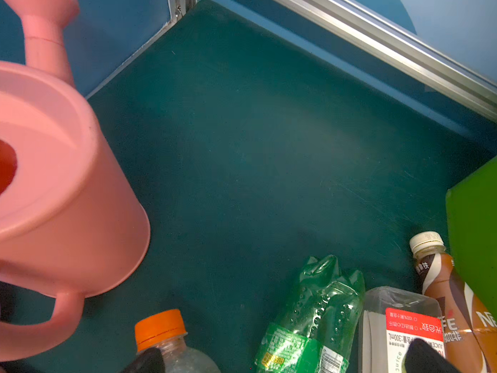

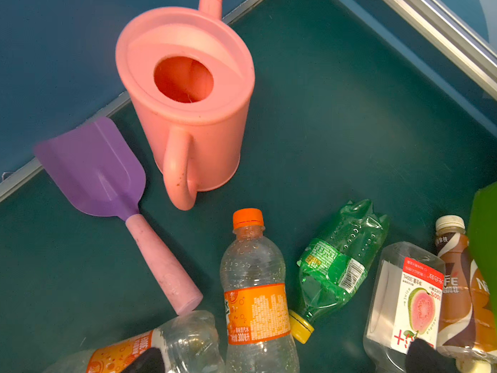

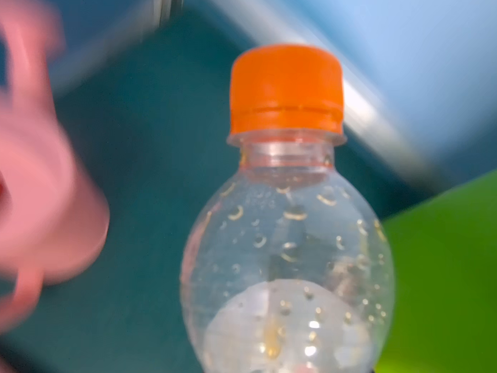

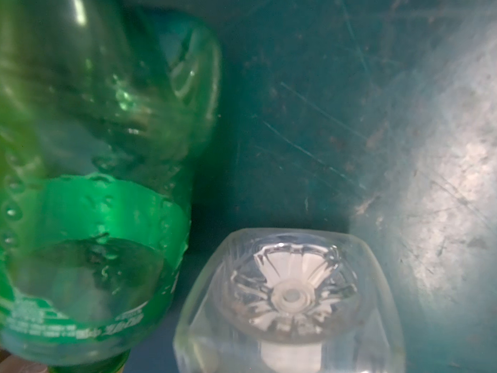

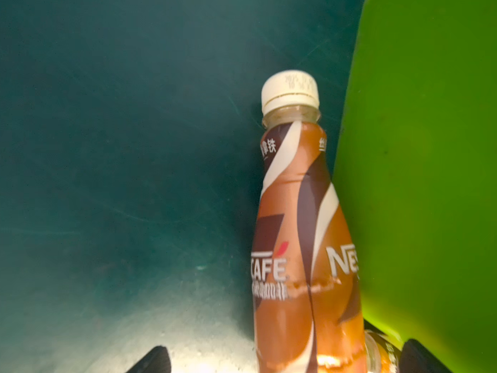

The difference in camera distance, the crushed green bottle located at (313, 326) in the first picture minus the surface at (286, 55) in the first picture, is -9 inches.
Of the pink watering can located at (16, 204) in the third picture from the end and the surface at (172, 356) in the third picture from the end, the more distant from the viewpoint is the surface at (172, 356) in the third picture from the end.
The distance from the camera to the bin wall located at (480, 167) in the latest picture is 3 inches.
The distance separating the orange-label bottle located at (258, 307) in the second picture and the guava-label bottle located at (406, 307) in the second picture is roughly 6 inches.
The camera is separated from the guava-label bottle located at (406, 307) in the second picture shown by 8 inches.
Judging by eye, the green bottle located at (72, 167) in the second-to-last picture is 3 inches from the camera.
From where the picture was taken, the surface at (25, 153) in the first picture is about 5 inches away.
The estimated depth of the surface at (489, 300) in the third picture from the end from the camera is 7 inches.
